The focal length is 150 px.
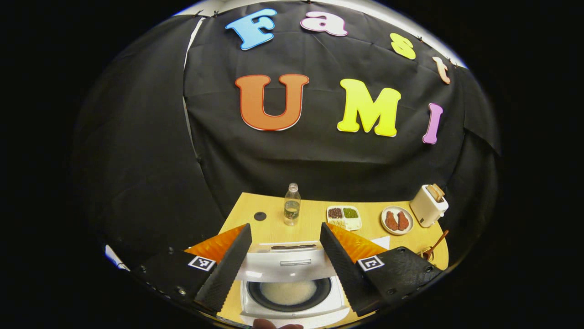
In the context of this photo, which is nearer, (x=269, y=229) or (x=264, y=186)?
(x=269, y=229)

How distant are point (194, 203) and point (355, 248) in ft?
2.611

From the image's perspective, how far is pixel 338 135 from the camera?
2.060 ft

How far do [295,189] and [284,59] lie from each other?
0.595 metres

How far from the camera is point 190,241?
577 millimetres

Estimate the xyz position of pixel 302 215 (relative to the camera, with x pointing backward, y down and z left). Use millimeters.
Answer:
(-573, 239, -49)

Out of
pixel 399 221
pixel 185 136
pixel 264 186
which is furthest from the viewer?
pixel 264 186

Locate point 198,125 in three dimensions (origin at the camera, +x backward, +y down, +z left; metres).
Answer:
(-0.579, -0.216, 0.446)

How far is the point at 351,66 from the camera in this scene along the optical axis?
458mm

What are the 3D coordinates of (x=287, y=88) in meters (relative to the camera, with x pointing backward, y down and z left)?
(-0.529, -0.362, 0.016)

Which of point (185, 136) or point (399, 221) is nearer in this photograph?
point (399, 221)

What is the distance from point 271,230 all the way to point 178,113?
0.694m

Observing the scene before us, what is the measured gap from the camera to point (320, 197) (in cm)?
78.8

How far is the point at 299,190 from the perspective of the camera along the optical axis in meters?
0.759

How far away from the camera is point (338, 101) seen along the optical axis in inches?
21.79

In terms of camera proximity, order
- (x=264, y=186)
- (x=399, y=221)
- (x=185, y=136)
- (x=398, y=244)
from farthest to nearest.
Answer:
1. (x=264, y=186)
2. (x=185, y=136)
3. (x=399, y=221)
4. (x=398, y=244)

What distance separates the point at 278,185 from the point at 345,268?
2.235 feet

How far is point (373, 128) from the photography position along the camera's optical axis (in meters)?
0.602

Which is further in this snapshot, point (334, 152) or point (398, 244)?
point (334, 152)

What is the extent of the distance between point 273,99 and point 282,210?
0.535 metres

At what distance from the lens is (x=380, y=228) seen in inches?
18.70

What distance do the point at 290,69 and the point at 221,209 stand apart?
0.958 metres

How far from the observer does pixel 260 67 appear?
0.477 m
